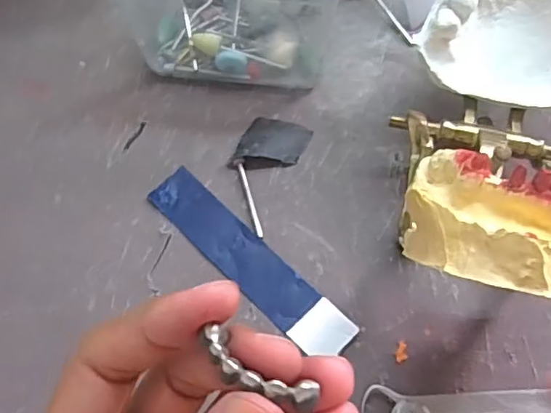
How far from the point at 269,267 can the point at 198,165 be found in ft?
0.194

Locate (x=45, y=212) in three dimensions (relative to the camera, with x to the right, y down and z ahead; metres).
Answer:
(-0.100, 0.003, 0.250)

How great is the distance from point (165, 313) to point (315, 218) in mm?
114

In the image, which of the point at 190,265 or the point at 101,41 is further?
the point at 101,41

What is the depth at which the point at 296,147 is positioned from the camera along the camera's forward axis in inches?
10.15

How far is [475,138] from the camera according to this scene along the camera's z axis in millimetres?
225

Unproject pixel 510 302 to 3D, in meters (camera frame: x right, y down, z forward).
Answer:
(0.092, 0.037, 0.224)

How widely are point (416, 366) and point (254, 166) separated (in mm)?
106

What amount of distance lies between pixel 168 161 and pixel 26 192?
6.4 centimetres

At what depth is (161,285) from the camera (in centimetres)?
23.0

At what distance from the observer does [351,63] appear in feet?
0.930

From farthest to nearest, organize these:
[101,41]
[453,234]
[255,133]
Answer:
[101,41] → [255,133] → [453,234]

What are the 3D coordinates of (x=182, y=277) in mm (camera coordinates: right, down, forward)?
(-38, 29, 232)

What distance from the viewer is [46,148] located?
26.4 centimetres

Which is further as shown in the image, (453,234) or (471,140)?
(471,140)

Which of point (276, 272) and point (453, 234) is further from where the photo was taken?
point (276, 272)

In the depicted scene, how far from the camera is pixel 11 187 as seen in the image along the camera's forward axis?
25.7 centimetres

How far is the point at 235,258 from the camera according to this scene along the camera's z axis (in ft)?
0.769

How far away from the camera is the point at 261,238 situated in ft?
0.781

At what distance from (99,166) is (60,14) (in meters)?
0.101

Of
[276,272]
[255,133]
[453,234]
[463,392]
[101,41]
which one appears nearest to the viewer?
[453,234]

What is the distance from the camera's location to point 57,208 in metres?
0.251
